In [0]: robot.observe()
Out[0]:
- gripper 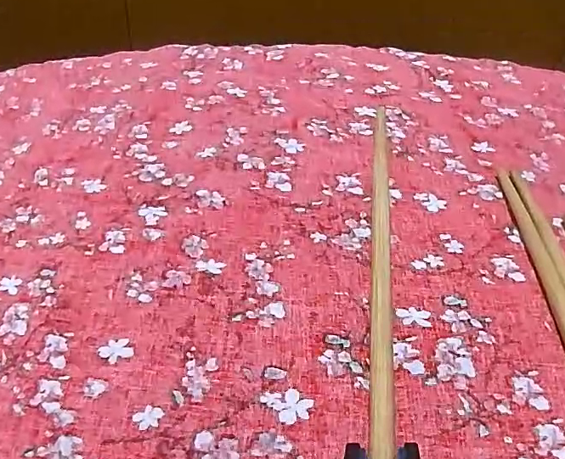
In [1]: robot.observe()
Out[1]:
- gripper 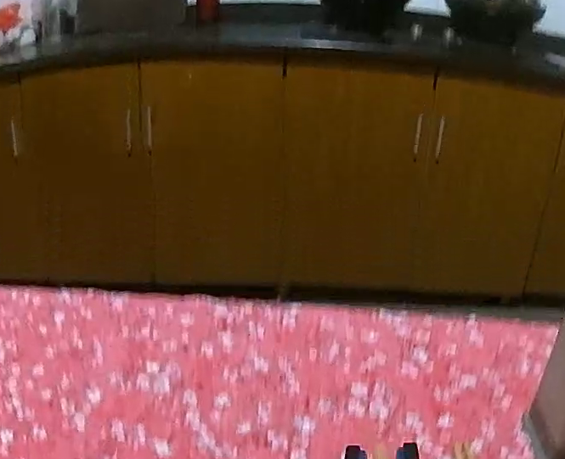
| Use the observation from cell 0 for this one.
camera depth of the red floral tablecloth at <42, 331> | 160 mm |
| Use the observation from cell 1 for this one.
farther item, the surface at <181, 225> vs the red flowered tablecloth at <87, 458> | the surface at <181, 225> |
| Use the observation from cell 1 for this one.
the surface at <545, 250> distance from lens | 1437 mm |
